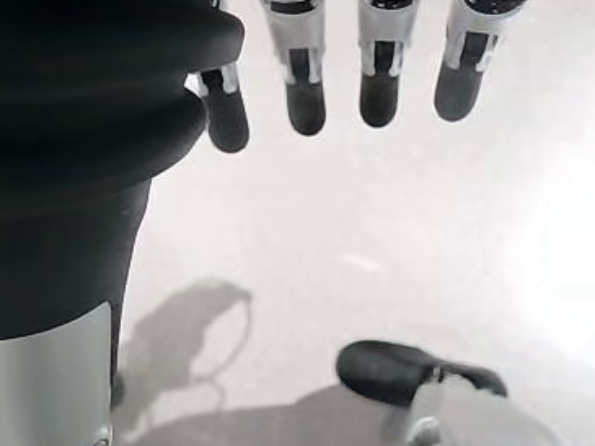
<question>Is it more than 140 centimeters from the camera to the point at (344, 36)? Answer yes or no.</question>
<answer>No.</answer>
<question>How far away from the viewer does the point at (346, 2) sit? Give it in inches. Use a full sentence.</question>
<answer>Measured from the camera, the point at (346, 2) is 24.1 inches away.</answer>
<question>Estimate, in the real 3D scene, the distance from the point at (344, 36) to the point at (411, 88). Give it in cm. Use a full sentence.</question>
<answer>The point at (344, 36) and the point at (411, 88) are 11.1 centimeters apart.</answer>
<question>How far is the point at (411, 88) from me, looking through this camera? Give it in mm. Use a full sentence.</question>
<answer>Looking through the camera, the point at (411, 88) is about 582 millimeters away.</answer>
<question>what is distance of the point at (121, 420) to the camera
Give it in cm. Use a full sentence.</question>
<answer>The camera is separated from the point at (121, 420) by 69.3 centimeters.</answer>
